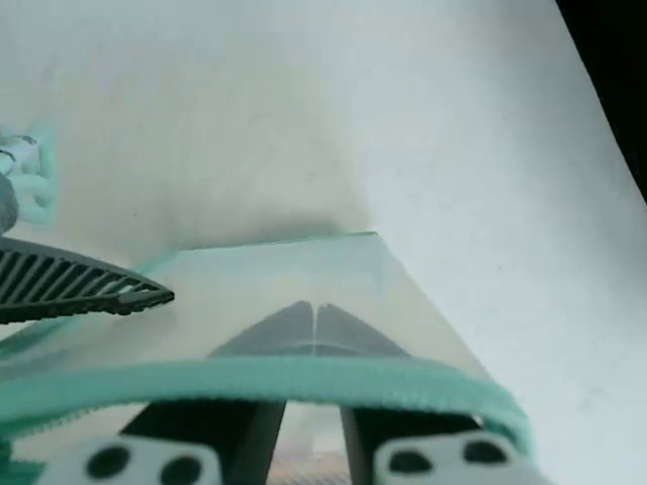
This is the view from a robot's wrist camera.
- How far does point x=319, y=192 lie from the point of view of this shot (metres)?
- 0.300 metres
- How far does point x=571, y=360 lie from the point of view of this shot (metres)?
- 0.351 metres
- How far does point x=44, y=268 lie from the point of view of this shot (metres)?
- 0.125 metres
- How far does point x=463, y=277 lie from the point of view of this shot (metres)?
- 0.328 metres
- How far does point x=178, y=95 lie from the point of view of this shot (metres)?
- 0.275 metres
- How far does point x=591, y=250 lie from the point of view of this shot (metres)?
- 0.358 metres
